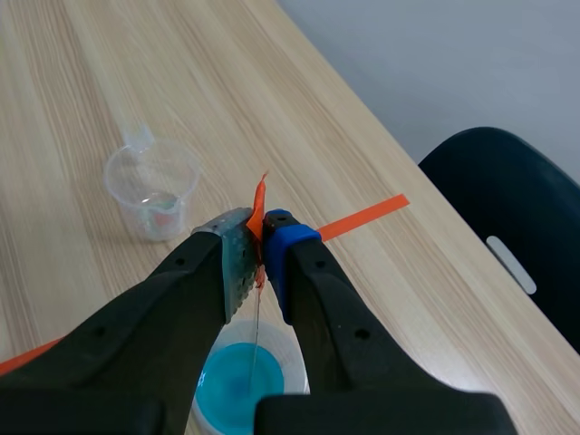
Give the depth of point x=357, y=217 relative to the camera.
50 cm

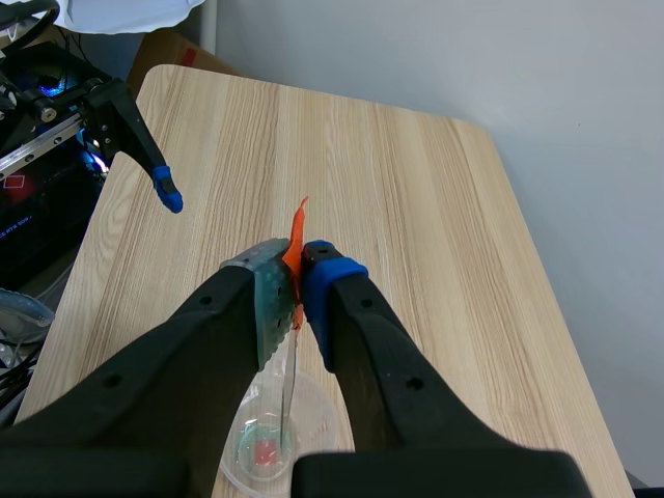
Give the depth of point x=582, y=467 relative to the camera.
44 cm

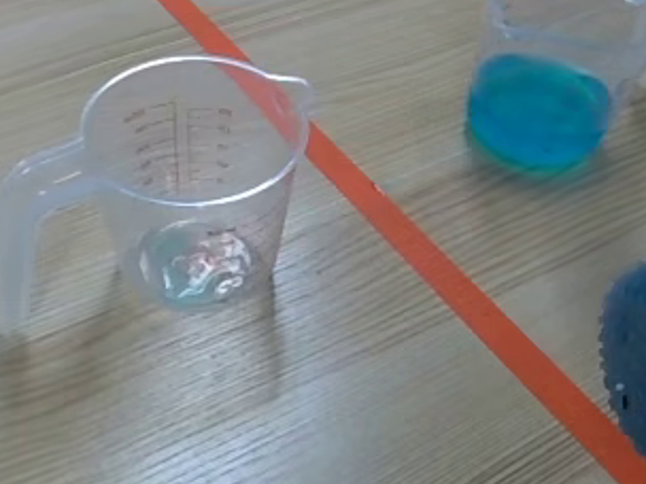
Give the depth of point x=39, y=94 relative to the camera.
49 cm

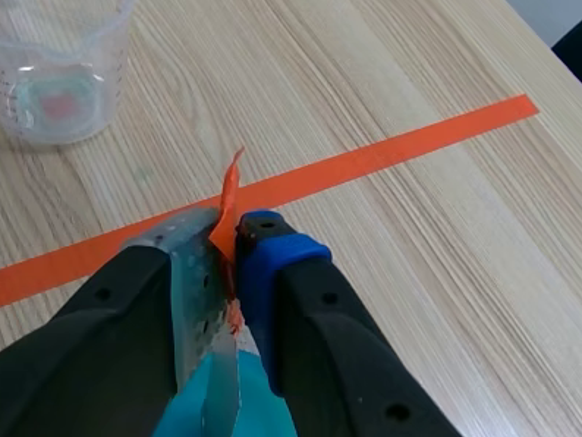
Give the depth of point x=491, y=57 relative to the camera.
47 cm

